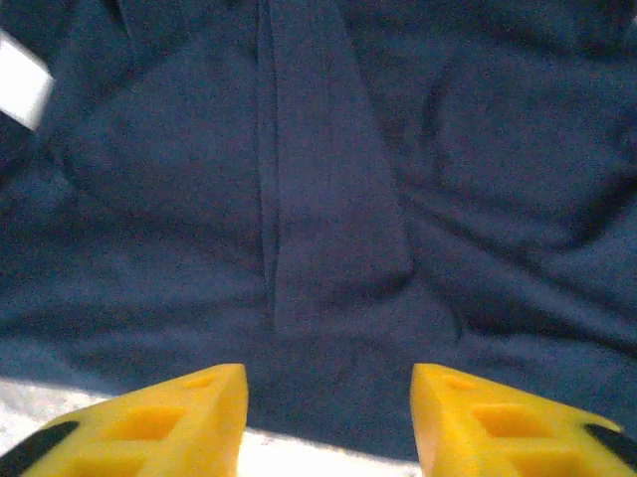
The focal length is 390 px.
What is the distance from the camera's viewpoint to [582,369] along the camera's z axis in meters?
0.23

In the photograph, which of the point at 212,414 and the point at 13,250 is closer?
the point at 212,414

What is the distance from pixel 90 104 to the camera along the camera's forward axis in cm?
17.5

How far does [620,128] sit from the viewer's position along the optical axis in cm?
22.1

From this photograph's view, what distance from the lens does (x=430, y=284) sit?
0.22 meters

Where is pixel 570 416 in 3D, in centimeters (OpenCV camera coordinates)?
(4.1, 3.0, 6.5)

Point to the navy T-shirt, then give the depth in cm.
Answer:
[338, 229], 21.0 cm

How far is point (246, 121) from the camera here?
0.19m

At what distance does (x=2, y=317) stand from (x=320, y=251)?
0.507 ft

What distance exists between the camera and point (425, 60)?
20.0 cm

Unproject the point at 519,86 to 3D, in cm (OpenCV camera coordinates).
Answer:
(10.6, -8.2, 20.9)

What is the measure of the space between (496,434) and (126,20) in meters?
0.20

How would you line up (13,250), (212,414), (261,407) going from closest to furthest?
(212,414) → (13,250) → (261,407)

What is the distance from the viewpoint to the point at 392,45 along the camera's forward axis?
0.20 m

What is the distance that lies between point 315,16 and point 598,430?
0.18m

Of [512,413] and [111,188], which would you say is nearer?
[512,413]

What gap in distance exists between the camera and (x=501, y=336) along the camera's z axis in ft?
0.75

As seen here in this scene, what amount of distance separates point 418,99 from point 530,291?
12.8 cm
